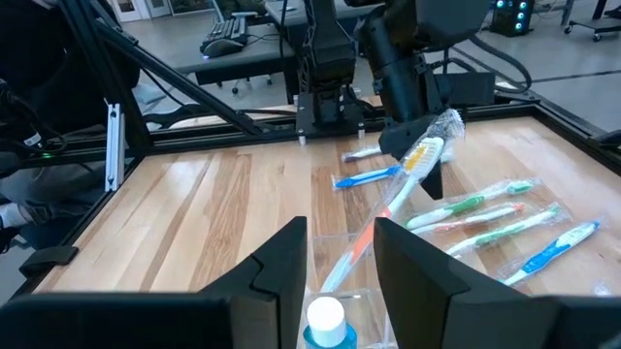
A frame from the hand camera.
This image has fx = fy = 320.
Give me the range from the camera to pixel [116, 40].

18.6 in or so.

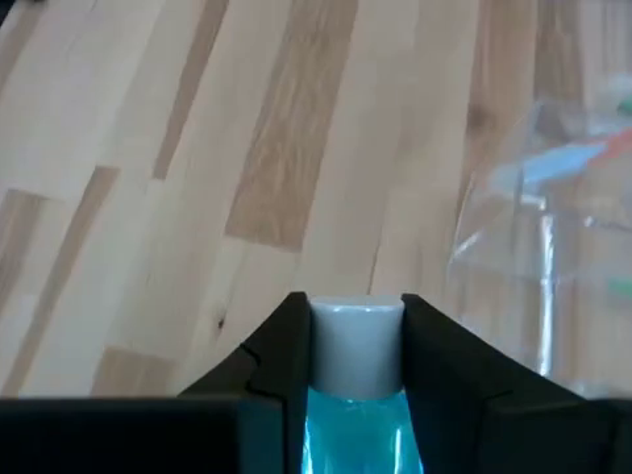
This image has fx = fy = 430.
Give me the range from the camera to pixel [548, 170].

10.6 in or so.

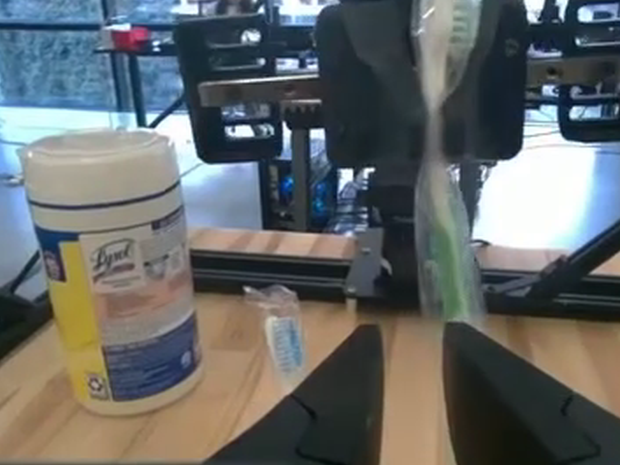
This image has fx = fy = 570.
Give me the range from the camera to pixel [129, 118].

192.3 in or so.

